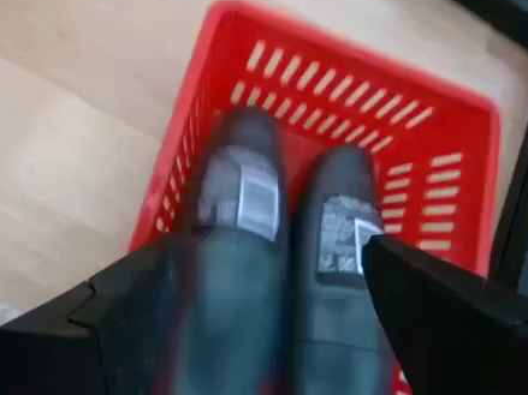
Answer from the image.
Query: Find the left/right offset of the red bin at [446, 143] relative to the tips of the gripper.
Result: right: 7.2 cm
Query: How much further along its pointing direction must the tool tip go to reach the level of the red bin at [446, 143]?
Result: 5.2 cm
